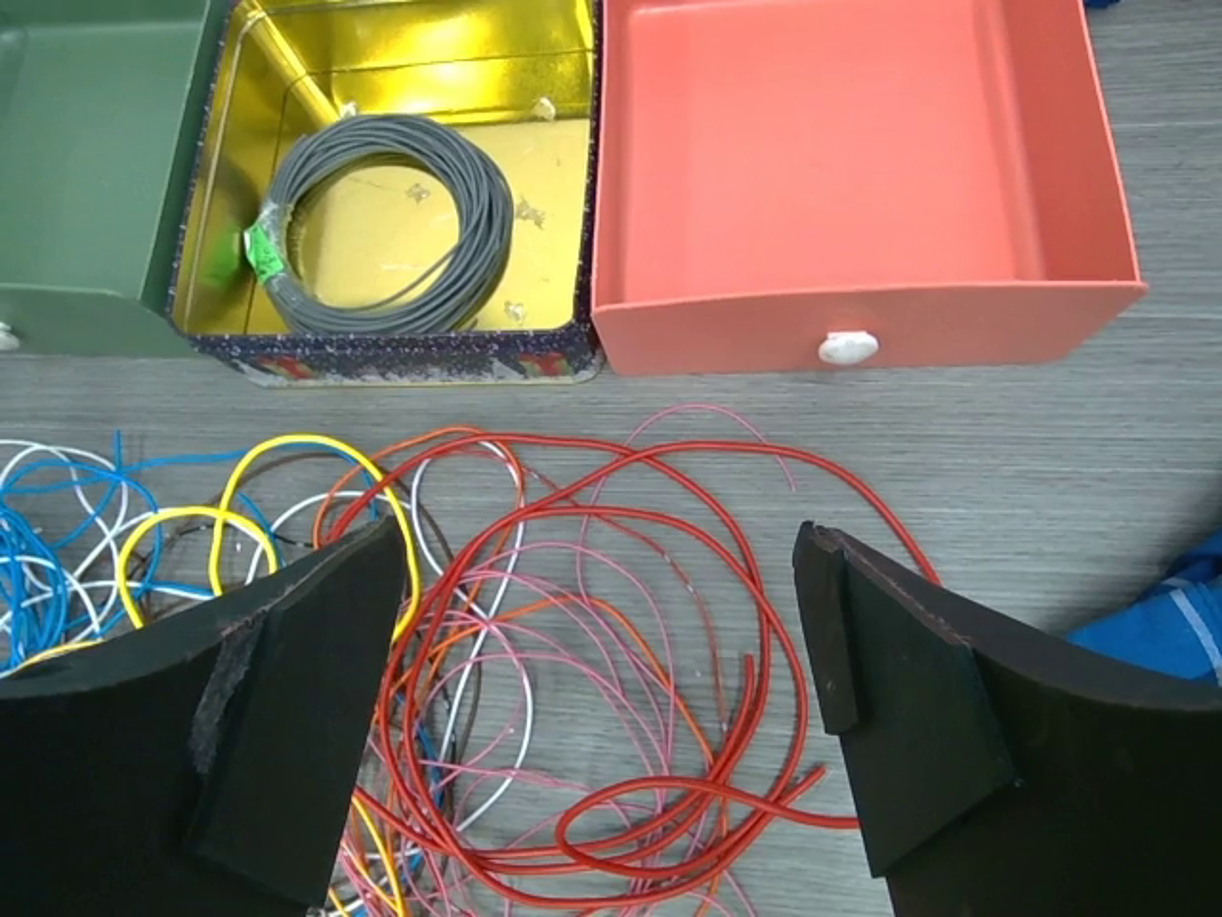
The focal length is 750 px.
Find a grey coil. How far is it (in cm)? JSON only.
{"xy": [468, 272], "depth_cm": 32.5}
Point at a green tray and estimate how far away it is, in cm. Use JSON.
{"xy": [104, 81], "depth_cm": 39.8}
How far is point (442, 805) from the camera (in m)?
0.28
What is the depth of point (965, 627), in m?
0.09
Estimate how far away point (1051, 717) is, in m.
0.07
